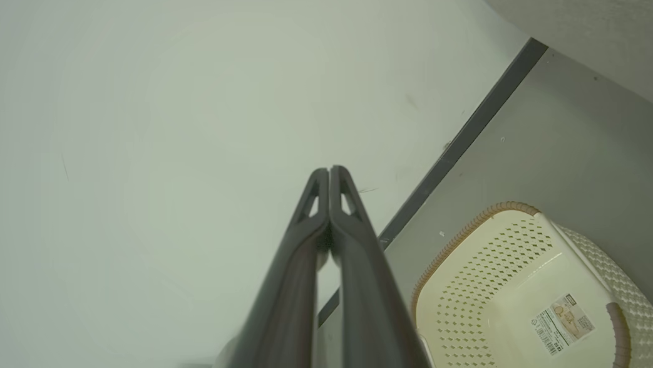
Let me know the depth of the point at (237, 261). Report lengths in cm. No need to be exact. Just the number.
Answer: 92
State how much farther from the camera the point at (45, 344) is than the point at (434, 210). Report lengths in cm. No need to be exact. Just the number.
Answer: 43
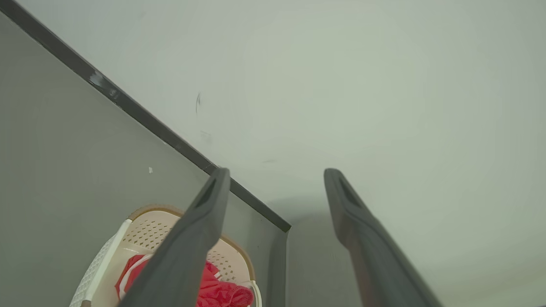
Let me know the depth of the point at (358, 52). Report lengths in cm. No need to be exact. Just the number.
Answer: 48
State how much farther from the camera the point at (249, 224) is than the point at (303, 87). Report lengths in cm. No need to be exact. Just the number.
Answer: 25
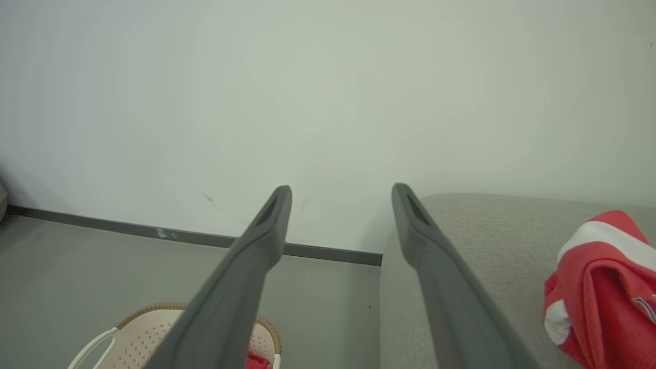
Let me know the depth of the point at (412, 84). Report lengths in cm. No need to be exact. Just the number.
Answer: 43
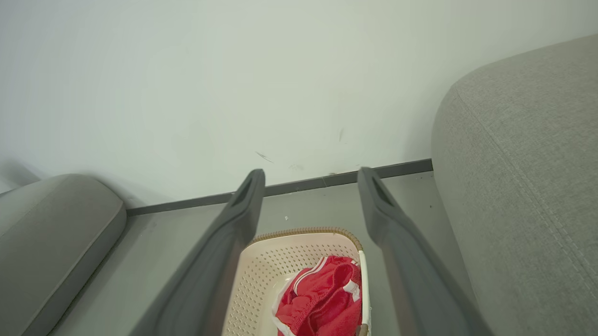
Let me know the depth of the point at (537, 120). Report lengths in cm. No need to be exact. Just the number.
Answer: 23
